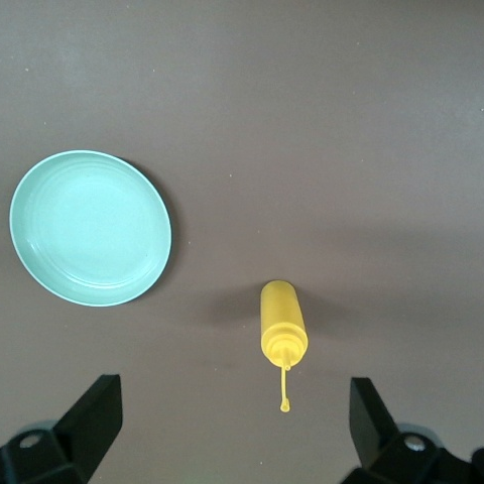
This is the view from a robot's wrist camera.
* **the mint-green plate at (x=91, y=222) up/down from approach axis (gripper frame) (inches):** 1.9 up
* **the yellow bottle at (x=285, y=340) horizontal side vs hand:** right
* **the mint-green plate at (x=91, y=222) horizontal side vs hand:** left
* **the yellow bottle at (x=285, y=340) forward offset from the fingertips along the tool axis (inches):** 8.3
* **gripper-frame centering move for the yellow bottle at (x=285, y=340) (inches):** 1.3 right and 2.3 down
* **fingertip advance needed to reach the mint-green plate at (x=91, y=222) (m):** 0.343
